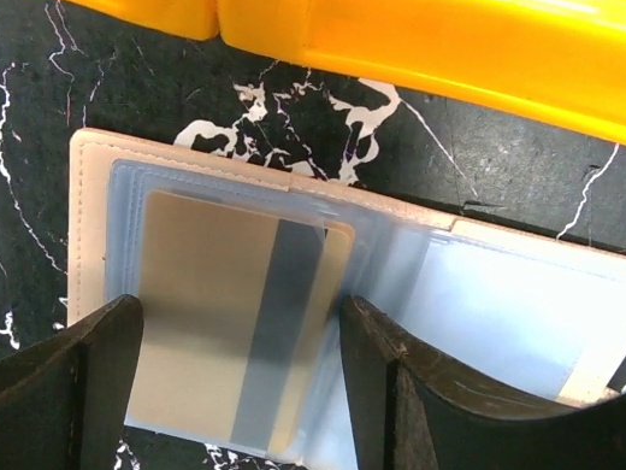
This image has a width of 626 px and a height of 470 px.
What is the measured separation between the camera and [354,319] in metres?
0.128

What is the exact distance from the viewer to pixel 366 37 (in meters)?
0.084

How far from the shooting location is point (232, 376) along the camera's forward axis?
167 mm

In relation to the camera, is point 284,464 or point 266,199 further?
point 284,464

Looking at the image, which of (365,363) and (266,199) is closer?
(365,363)

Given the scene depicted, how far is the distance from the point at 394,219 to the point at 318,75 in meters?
0.042

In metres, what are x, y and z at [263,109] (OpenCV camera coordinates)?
(-0.013, -0.031, 0.131)

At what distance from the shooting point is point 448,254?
0.143m

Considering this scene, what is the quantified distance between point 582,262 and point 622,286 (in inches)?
0.54

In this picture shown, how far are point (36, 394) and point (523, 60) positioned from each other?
0.300ft

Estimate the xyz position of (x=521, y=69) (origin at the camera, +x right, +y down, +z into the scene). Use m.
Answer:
(0.033, -0.026, 0.086)

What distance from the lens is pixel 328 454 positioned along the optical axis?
7.16 inches

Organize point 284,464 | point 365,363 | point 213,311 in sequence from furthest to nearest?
point 284,464 → point 213,311 → point 365,363

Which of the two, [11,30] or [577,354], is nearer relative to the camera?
[11,30]

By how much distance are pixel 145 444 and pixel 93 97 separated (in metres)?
0.129

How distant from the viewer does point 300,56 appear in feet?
0.294

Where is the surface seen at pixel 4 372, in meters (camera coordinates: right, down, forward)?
(-0.052, 0.023, 0.083)

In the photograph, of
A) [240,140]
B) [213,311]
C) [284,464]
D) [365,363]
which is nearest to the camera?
[365,363]

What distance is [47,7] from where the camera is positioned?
0.123 metres

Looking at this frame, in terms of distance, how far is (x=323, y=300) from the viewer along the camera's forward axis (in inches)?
6.01

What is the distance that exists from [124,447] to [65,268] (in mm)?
80

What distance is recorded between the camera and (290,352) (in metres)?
0.162

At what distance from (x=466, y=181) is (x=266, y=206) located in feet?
0.169
